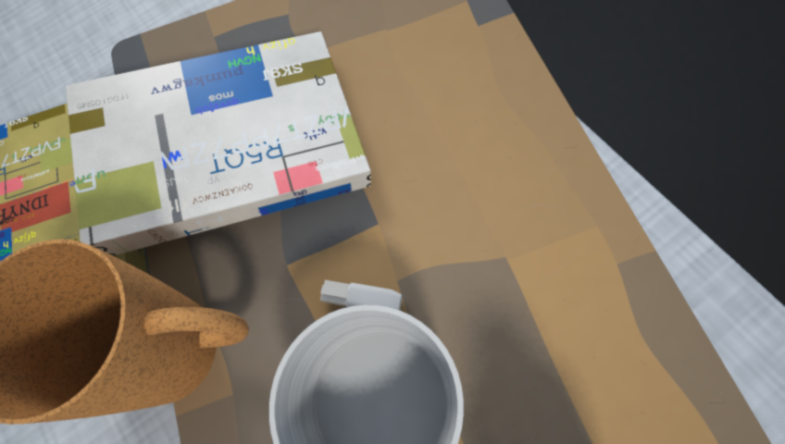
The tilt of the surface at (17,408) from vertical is 2°.
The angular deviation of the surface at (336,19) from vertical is 90°.
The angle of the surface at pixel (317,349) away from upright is 3°.
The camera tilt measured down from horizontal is 69°.
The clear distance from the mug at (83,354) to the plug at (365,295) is 0.04 m.
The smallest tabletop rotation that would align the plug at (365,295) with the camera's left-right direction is 11°.
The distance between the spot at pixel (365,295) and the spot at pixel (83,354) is 0.15 m.
